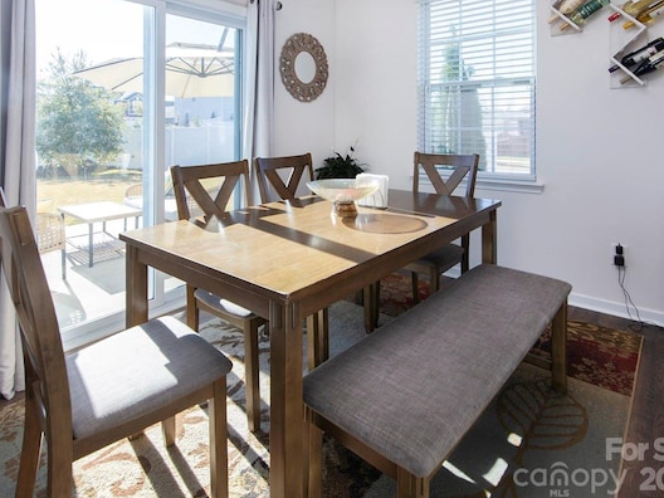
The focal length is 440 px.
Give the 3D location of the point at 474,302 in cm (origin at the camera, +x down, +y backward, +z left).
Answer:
(21, -172, -55)

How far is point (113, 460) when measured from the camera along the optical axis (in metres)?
1.61

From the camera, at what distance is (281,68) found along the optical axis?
11.4 ft

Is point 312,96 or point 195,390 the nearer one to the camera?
point 195,390

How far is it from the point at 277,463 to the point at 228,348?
132 centimetres

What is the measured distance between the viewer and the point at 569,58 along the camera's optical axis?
277 cm

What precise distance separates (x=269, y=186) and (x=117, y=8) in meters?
1.33

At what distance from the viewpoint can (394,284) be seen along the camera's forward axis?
11.4 feet

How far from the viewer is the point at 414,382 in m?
1.19

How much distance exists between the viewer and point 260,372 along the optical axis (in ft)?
7.22

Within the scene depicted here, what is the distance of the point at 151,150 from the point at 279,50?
135 cm

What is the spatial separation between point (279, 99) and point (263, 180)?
1222 mm

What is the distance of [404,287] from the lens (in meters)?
3.42

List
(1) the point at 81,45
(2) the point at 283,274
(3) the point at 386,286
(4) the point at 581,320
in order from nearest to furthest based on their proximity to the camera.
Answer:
(2) the point at 283,274
(1) the point at 81,45
(4) the point at 581,320
(3) the point at 386,286

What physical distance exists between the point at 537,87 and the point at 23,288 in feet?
10.0

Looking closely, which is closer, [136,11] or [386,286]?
[136,11]

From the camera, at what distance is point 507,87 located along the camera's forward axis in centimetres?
309

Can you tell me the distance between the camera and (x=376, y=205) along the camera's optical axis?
2182 mm

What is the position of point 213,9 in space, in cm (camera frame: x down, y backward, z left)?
(-159, -292, 79)

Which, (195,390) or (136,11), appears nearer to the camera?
(195,390)

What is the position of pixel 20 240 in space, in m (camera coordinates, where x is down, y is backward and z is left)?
(-0.02, -0.94, 0.66)

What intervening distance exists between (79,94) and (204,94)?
0.83m

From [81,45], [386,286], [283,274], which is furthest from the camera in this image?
[386,286]
